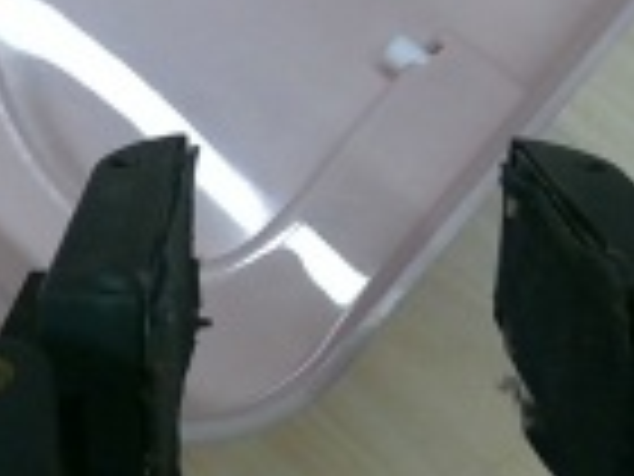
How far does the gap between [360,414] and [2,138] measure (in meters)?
0.14

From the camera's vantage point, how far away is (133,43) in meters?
0.16

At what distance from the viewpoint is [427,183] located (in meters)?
0.16

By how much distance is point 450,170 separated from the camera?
15.9 centimetres

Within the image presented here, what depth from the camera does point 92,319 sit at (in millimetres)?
73

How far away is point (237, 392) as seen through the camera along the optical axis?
0.13 metres

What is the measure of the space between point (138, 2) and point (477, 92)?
60 mm

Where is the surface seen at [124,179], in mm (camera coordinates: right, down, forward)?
(-18, -6, 93)

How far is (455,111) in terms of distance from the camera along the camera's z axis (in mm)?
164

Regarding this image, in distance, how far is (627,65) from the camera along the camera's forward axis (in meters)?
0.27

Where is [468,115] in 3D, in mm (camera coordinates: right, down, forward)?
(25, -20, 163)

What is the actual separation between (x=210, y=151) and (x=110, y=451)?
0.09m

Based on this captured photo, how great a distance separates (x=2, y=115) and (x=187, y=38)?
3.6cm

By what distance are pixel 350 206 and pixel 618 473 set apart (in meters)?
0.08

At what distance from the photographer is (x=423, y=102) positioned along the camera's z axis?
0.539 feet

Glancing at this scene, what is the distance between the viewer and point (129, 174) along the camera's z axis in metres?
0.09

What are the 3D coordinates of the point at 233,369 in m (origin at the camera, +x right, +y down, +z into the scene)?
(-0.011, 0.017, 0.132)
